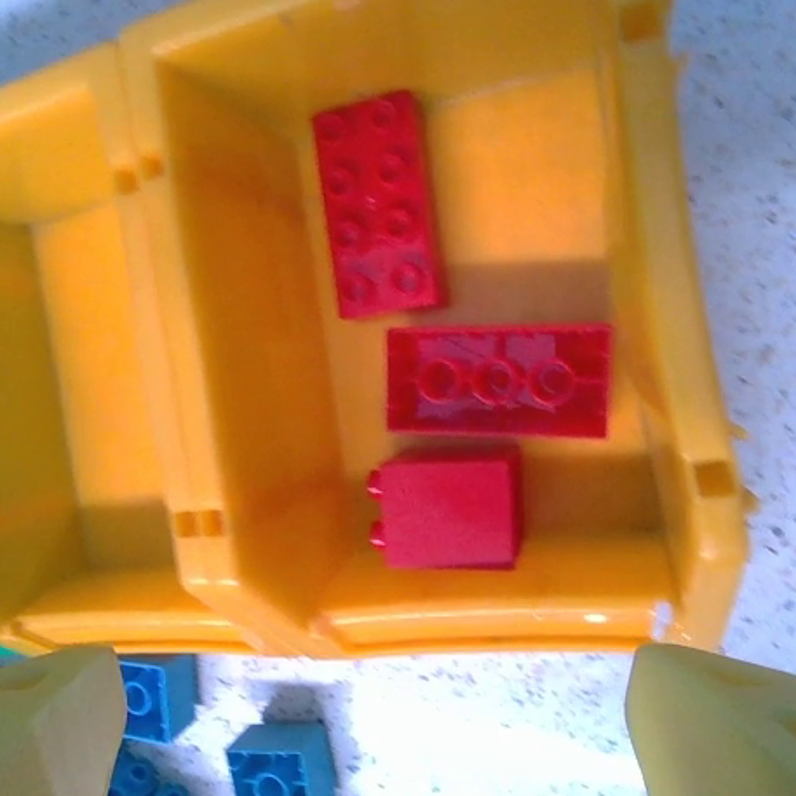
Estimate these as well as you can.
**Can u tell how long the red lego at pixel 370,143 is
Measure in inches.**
2.4

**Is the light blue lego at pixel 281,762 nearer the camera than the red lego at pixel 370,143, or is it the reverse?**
red lego

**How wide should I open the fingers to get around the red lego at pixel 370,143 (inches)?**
1.3

